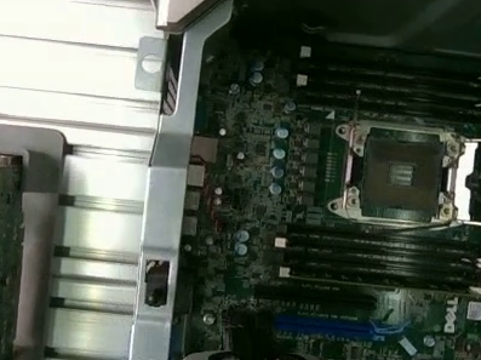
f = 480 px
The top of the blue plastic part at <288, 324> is 1.3 in above the tabletop.
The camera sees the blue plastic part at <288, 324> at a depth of 13.7 in.
